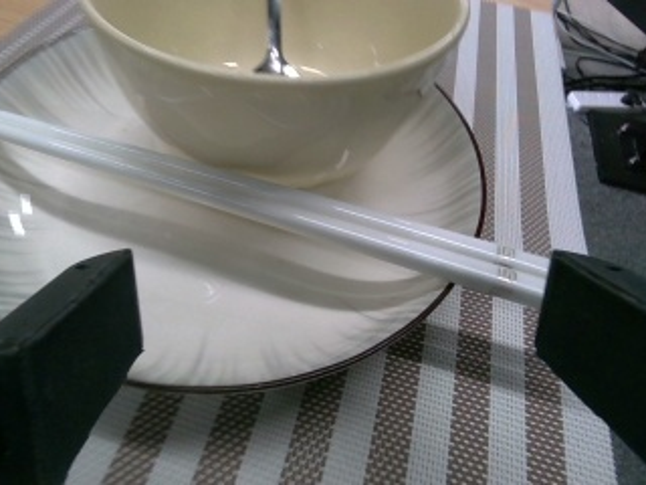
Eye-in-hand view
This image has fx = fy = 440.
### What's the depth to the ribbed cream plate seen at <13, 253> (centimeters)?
That's 13.1 cm.

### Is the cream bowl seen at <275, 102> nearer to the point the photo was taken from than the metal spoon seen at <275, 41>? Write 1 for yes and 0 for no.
1

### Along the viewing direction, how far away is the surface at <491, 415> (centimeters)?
Roughly 13.7 cm.

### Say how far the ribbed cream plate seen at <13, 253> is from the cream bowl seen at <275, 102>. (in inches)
Just about 3.8 in.

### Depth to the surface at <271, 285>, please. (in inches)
Estimated at 5.8 in.

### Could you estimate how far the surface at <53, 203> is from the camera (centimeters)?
I'd say 15.3 cm.

